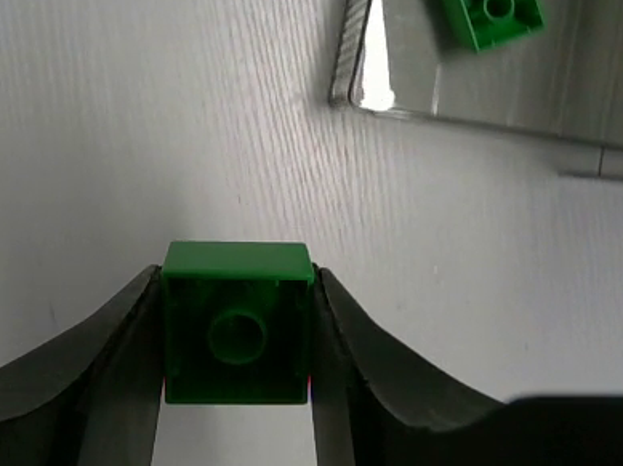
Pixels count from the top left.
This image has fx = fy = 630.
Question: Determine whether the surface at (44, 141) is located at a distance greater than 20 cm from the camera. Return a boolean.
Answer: True

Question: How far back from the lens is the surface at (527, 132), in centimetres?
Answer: 30.0 cm

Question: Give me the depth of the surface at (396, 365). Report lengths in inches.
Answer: 3.6 in

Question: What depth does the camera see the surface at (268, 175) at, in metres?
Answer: 0.280 m

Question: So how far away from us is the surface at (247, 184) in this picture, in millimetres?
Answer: 279 mm

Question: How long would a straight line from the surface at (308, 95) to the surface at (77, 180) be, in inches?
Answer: 4.2 in

